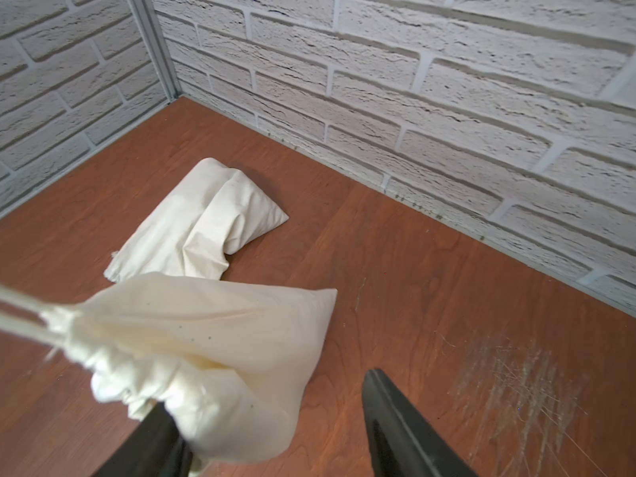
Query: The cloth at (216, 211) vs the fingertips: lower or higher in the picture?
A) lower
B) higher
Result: B
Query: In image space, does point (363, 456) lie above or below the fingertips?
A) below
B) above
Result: A
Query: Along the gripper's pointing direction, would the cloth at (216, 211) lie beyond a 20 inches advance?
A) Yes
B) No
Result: B
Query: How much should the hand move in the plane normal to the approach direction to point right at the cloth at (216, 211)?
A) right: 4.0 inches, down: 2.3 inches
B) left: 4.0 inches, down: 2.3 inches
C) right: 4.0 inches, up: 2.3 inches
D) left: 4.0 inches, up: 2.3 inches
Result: B
